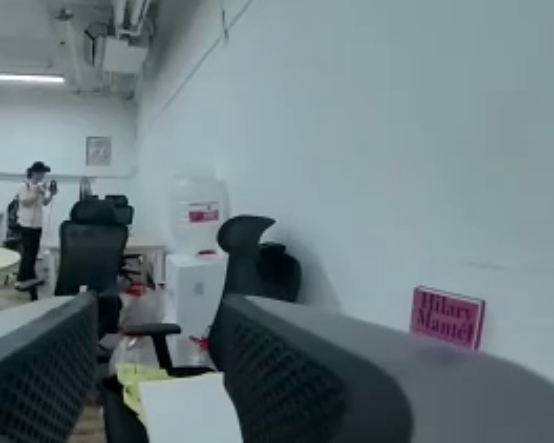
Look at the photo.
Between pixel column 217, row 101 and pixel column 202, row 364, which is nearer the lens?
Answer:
pixel column 202, row 364
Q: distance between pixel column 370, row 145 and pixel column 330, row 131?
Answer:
about 18.1 cm
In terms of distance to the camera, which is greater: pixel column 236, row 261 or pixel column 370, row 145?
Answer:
pixel column 236, row 261
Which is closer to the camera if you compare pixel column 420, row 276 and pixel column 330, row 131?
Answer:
pixel column 420, row 276
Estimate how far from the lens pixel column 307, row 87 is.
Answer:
about 111.8 cm
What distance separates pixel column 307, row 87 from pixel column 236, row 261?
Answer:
about 78.2 cm
